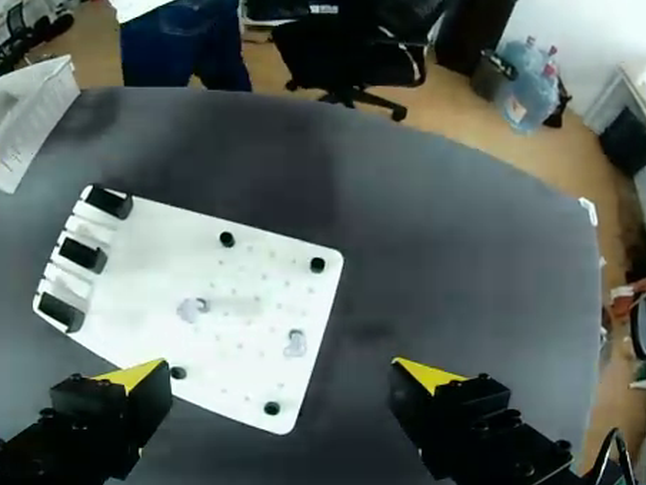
What's the camera's distance to the point at 495,37? Answer in centimeters. Digits only.
130.7

Next: depth of the point at 116,77 minus depth of the point at 520,405. Answer in centimeters. Digits only.
124.1

49cm: is the board seen at 195,271 farther than that from the camera? Reply YES or NO.
NO.

Taking depth into account, what's the distance between the board seen at 195,271 and the point at 495,37? Answer in centimeters. Digits only.
204.5

I need to know: is the point at 222,454 nearer the camera than the point at 77,40 is? Reply YES or NO.
YES.

How far into the scene is the point at 275,163, counting from the camera? Answer in centimeters. Digits only.
30.1

